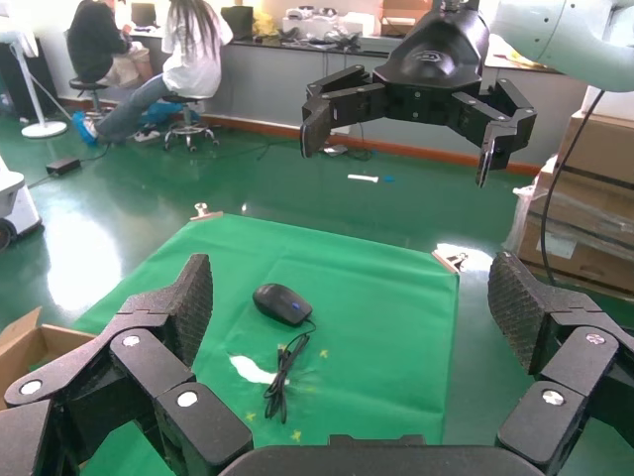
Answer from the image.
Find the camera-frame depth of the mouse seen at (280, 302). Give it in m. 0.70 meters.
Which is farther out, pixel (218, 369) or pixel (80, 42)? Pixel (80, 42).
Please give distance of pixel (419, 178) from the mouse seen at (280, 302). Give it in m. 2.82 meters.
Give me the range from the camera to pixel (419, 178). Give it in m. 3.33 meters.
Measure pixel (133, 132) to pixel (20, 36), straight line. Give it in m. 1.45 meters.
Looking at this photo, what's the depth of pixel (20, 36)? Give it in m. 3.86 meters.
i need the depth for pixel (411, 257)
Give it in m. 0.86 meters.
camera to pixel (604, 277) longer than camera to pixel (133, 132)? No.
